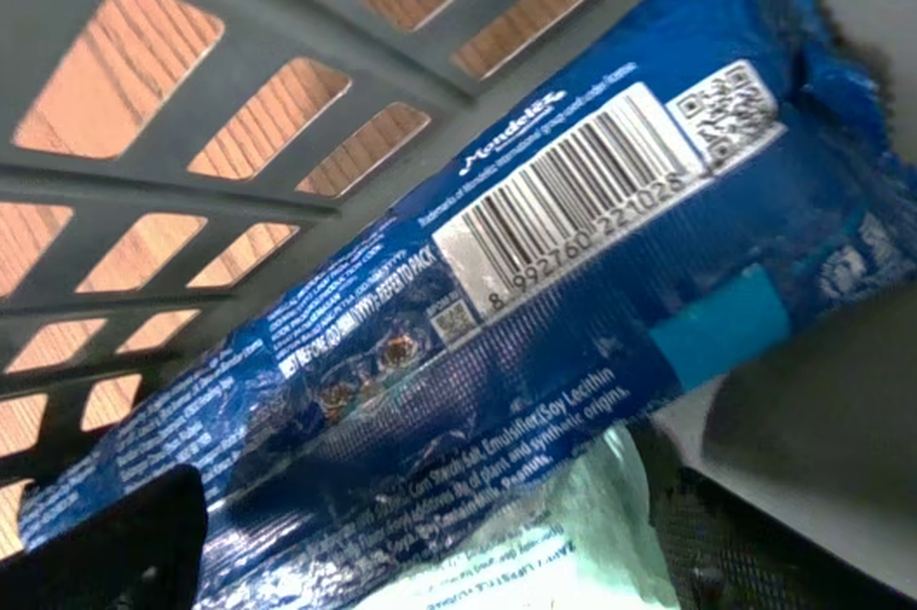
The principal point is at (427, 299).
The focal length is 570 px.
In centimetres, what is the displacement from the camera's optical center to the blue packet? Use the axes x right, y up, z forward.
(3.4, 1.2, 7.5)

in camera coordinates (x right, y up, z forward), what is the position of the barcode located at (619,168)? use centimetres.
(2.6, 1.8, 7.7)

